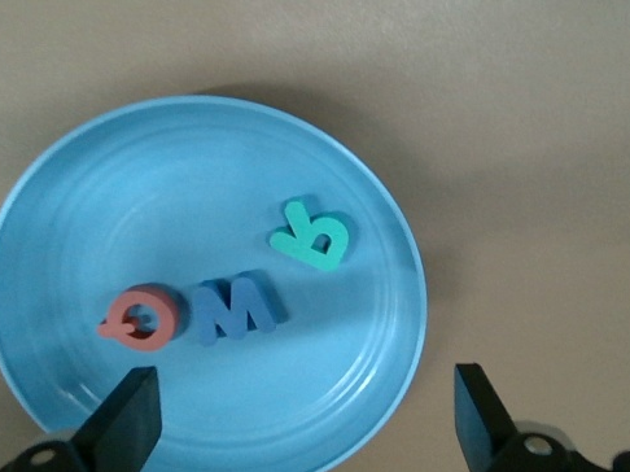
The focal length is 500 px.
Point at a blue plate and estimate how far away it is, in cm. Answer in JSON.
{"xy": [65, 214], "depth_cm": 22.9}
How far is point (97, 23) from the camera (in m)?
0.221
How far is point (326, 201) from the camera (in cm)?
23.6
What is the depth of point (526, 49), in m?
0.231
